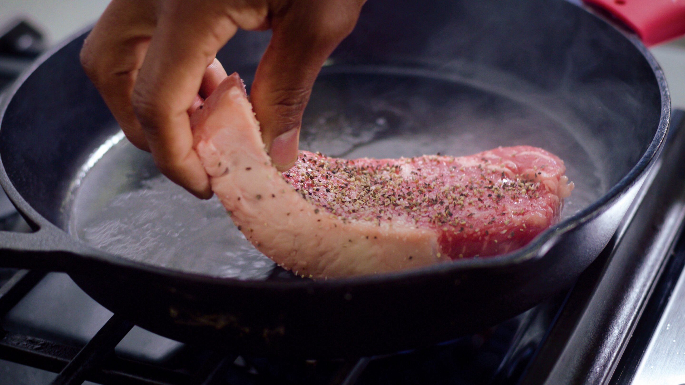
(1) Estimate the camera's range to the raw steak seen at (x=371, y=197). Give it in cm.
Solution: 31.4 centimeters
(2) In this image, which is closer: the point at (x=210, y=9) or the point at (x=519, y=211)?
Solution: the point at (x=210, y=9)
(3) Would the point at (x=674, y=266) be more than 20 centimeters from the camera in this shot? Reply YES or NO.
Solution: YES
